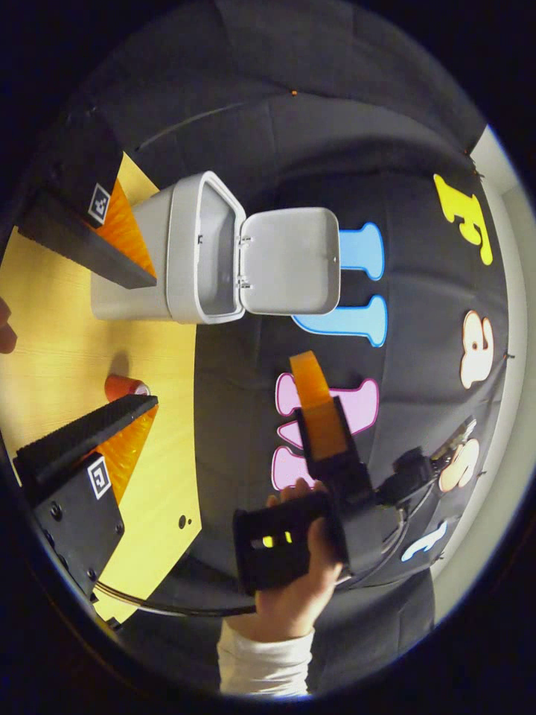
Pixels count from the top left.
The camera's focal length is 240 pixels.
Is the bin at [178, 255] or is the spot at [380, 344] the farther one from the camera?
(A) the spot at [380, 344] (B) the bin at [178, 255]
(A) the spot at [380, 344]

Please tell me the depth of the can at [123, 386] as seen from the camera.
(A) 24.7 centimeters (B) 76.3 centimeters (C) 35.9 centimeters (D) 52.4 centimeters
(C) 35.9 centimeters

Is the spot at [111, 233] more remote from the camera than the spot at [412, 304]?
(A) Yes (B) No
(B) No

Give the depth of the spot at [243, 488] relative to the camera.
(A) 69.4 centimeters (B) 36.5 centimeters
(A) 69.4 centimeters

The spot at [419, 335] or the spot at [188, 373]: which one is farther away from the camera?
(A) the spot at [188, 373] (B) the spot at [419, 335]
(A) the spot at [188, 373]

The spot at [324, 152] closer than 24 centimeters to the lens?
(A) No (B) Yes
(A) No

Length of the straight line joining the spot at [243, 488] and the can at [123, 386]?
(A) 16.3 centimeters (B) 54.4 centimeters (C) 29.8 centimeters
(B) 54.4 centimeters

